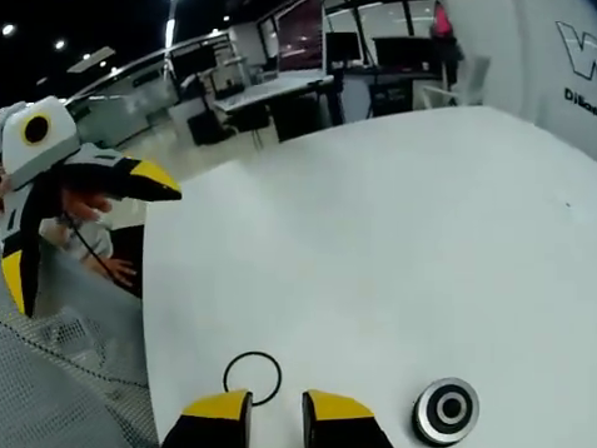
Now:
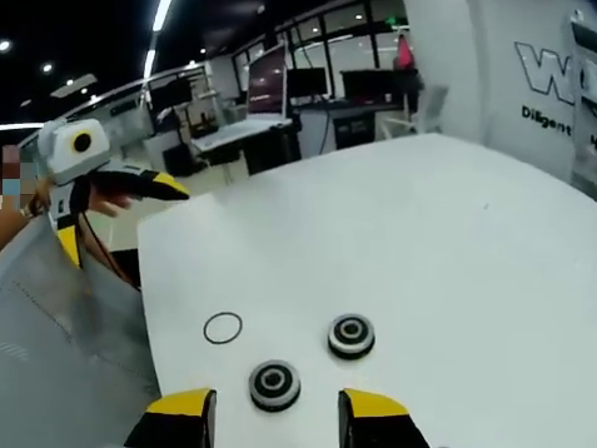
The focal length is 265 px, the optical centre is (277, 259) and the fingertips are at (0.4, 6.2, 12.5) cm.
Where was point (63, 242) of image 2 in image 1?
[5, 272]
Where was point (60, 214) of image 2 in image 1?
[9, 232]
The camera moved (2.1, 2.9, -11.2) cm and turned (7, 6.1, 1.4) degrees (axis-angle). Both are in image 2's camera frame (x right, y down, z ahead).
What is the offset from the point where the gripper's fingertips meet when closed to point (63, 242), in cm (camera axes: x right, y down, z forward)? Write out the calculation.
Same point in image 1: (5, 272)
Lens distortion: too large to triangulate
Estimated depth: about 18.3 cm
Right of the camera: about -19.6 cm
Down from the camera: about -1.6 cm
From the fingertips = (right, down, depth) - fingertips = (-19.6, -1.6, 18.3) - (0.4, 6.2, 12.5) = (-20.0, -7.8, 5.8) cm
Between the fingers? no
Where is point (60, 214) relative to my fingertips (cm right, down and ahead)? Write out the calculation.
Same point in image 1: (9, 232)
Lens distortion: too large to triangulate
Estimated depth: about 20.0 cm
Right of the camera: about -22.1 cm
Down from the camera: about -4.6 cm
From the fingertips = (right, down, depth) - fingertips = (-22.1, -4.6, 20.0) - (0.4, 6.2, 12.5) = (-22.5, -10.8, 7.5) cm
Between the fingers? no
